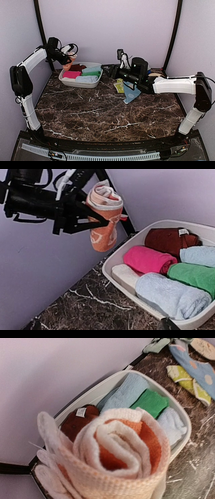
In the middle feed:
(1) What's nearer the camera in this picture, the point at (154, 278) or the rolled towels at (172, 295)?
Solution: the rolled towels at (172, 295)
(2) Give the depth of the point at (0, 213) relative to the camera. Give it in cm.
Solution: about 55.8 centimeters
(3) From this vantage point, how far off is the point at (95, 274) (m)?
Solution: about 0.696 meters
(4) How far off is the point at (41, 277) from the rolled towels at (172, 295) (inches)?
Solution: about 19.3 inches
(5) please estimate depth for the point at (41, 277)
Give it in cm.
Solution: about 67.9 centimeters
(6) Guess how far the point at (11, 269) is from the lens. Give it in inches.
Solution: about 24.1 inches
